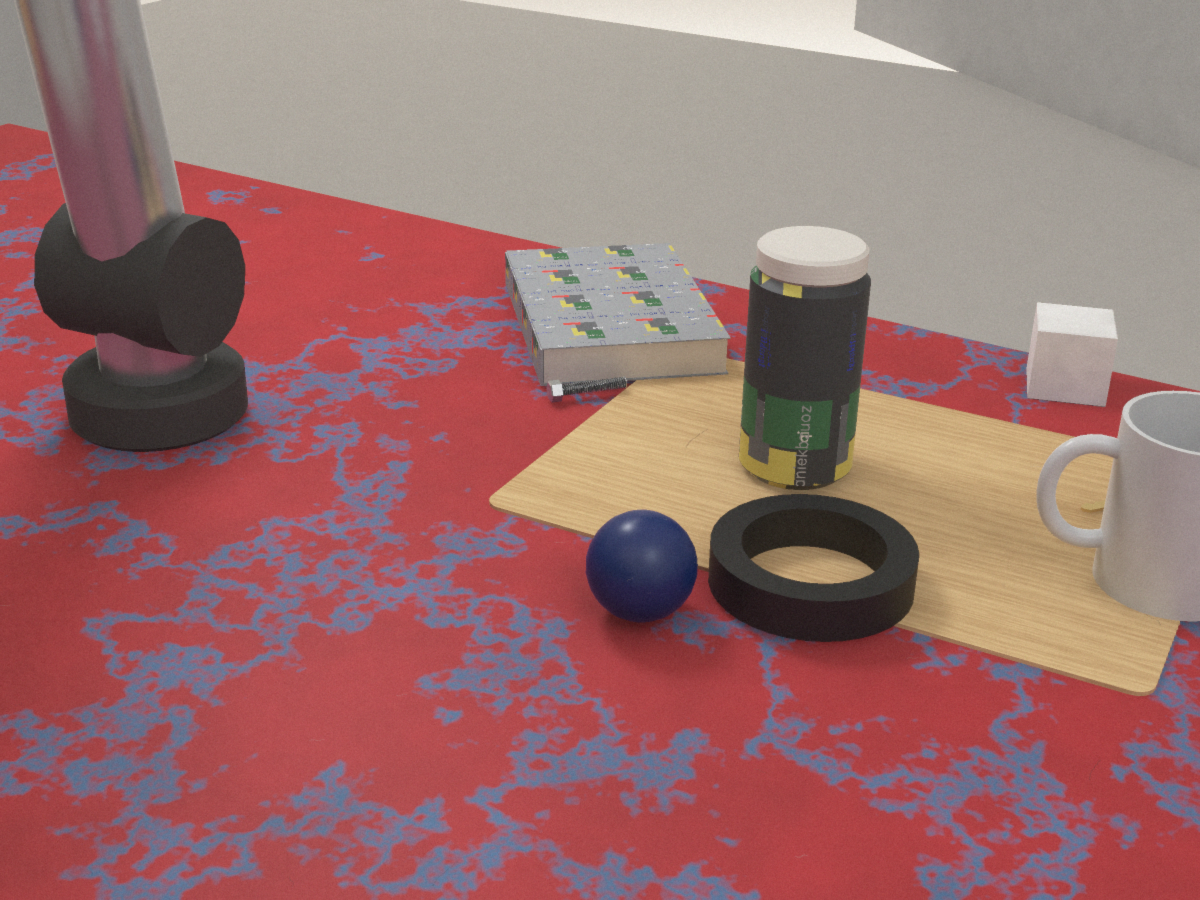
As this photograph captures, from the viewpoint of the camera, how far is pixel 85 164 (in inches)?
34.05

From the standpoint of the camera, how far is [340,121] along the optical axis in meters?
4.689

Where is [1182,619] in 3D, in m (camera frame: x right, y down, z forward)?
(0.298, 0.087, 0.785)

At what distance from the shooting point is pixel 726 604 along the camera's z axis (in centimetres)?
78.5

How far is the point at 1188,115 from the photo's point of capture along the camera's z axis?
14.420ft

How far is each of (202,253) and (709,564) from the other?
0.361 m

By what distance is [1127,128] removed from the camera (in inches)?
182.53

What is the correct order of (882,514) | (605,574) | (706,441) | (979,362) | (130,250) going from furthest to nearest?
(979,362) > (706,441) > (130,250) > (882,514) > (605,574)

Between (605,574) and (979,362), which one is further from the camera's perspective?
(979,362)

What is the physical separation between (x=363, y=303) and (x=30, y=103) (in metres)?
1.794

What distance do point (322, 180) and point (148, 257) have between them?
337.0cm

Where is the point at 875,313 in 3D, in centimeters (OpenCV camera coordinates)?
(60.7, -30.1, 338.2)

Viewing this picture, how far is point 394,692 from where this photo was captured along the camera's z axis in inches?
28.56

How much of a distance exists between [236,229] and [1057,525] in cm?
77.0

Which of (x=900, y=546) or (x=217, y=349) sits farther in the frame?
(x=217, y=349)

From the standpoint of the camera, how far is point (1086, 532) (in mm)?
811

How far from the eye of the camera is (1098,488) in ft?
2.987
